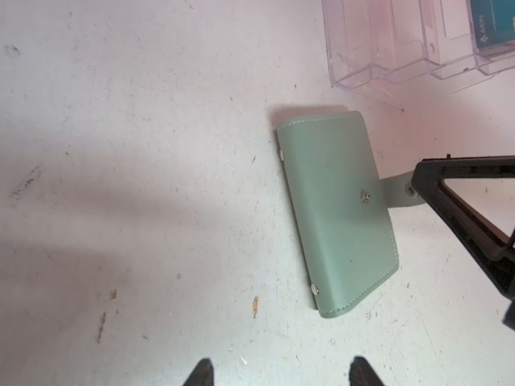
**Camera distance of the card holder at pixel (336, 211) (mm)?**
Roughly 184 mm

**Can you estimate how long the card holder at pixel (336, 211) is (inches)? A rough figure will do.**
Roughly 4 in

